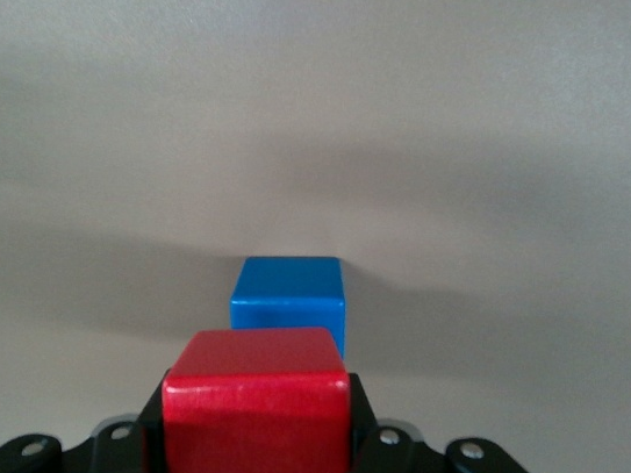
<question>Point to the blue cube, then give the depth in inches.</question>
<answer>288,299, 7.6 in</answer>
<question>At what distance from the camera does the red block appear? (in inches)</question>
<answer>roughly 4.7 in</answer>
<question>Distance from camera to the spot at pixel 294,104: does it exceed 10 in?</question>
<answer>nope</answer>
